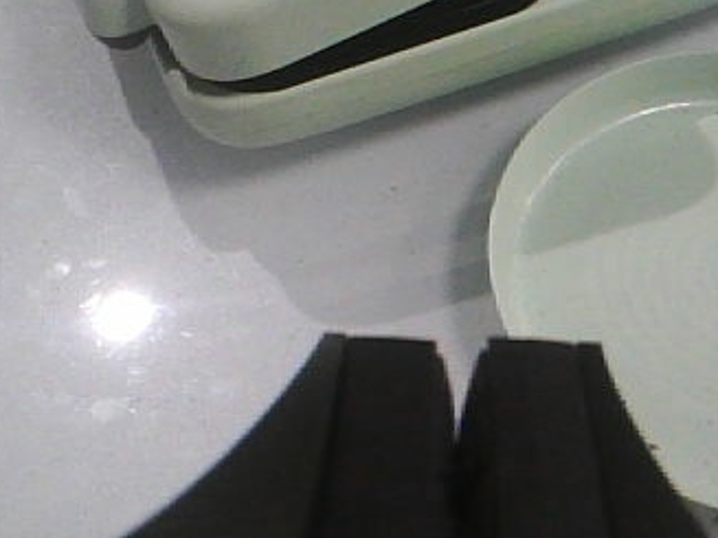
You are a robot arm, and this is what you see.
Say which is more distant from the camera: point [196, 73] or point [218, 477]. point [196, 73]
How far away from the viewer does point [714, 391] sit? Its depth is about 356 mm.
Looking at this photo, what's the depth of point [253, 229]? I'd say 407 mm.
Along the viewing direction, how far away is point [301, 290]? About 393 mm from the camera.
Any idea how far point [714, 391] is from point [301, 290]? 148 mm or so.
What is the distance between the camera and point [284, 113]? The camera is 371 mm from point [284, 113].
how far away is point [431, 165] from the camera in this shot Its depth is about 415 mm.
